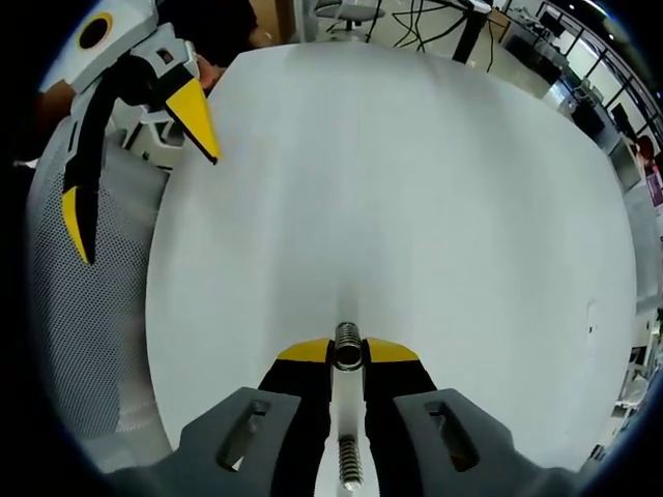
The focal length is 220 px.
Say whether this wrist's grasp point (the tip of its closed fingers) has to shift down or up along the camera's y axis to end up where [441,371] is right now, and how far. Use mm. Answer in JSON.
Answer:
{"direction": "down", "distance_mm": 41}

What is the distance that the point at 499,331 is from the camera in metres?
0.149

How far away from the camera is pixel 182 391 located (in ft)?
0.418

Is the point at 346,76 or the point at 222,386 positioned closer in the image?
the point at 222,386

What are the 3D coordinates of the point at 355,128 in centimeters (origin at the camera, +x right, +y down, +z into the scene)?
(1.6, -11.4, 19.8)

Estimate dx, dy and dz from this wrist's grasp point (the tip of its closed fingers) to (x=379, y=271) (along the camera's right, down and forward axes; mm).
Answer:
(26, -41, 36)

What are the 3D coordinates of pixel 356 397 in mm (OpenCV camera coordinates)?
(13, 116, 136)

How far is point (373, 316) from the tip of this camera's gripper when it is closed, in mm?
36

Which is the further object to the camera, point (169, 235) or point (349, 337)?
point (169, 235)

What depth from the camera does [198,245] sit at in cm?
16.4

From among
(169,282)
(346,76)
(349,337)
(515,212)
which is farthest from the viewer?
(346,76)

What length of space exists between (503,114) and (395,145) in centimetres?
23.2

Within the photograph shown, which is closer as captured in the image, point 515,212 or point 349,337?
point 349,337

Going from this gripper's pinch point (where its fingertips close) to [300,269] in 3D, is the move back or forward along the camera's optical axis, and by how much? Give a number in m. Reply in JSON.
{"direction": "forward", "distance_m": 0.036}

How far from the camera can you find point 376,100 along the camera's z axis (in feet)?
0.692

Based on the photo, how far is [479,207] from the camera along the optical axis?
0.179 m

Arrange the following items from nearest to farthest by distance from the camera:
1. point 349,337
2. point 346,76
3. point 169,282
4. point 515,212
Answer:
point 349,337 → point 169,282 → point 515,212 → point 346,76

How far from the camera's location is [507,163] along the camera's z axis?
0.197m

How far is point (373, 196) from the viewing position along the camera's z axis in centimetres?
17.8

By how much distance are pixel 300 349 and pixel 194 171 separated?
20.5 centimetres

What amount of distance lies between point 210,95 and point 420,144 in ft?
0.945

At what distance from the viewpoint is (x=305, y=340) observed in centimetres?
14.7

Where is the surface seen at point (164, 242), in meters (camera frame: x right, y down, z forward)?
(-0.171, -0.001, 0.163)

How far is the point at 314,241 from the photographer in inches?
6.57

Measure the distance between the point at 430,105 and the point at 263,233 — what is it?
0.241 meters

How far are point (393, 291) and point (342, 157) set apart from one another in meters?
0.123

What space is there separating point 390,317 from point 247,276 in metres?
0.113
